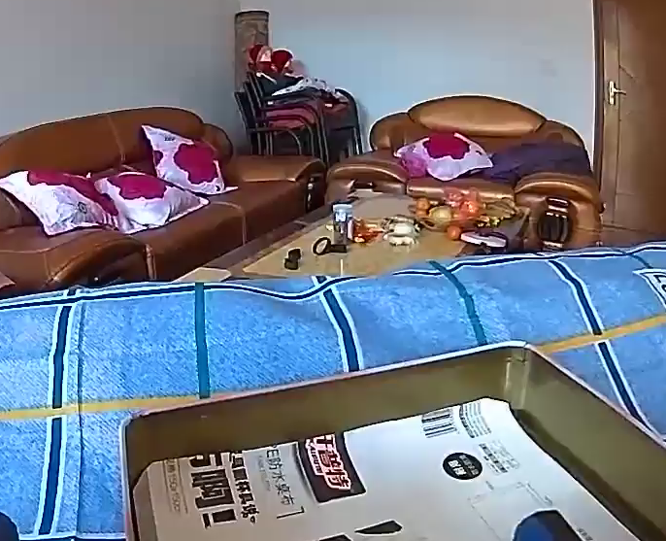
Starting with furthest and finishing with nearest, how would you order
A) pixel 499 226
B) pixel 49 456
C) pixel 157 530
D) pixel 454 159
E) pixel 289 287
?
pixel 454 159 > pixel 499 226 > pixel 289 287 > pixel 49 456 > pixel 157 530

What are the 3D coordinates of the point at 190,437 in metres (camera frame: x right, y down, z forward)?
(-0.062, 0.072, 0.247)

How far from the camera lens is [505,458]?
27.4 centimetres

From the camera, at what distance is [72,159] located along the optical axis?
8.319ft

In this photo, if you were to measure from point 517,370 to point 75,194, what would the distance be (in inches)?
83.64

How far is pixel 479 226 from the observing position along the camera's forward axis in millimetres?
1976

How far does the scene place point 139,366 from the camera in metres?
0.30

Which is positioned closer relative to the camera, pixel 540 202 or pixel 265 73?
pixel 540 202

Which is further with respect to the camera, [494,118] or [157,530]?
[494,118]

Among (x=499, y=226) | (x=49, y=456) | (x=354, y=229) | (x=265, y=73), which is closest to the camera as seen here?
(x=49, y=456)

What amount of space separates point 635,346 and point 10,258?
1897 mm

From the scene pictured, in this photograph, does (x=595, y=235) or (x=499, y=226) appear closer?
(x=499, y=226)

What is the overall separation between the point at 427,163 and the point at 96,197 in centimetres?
188.3

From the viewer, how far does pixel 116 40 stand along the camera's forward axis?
312.6cm

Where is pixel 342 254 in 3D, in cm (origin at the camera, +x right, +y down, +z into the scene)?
(2.7, -4.5, 171.1)

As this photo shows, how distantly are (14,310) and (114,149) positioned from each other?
2.70 m

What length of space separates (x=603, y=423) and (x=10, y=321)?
0.32 metres

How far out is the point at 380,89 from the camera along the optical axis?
418.0cm

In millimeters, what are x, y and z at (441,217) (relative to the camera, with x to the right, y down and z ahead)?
(356, -178, 1940)

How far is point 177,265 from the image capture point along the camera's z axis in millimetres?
2241

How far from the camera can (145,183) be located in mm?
2526

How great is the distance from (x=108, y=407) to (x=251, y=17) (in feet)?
14.83

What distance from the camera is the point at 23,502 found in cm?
23.5
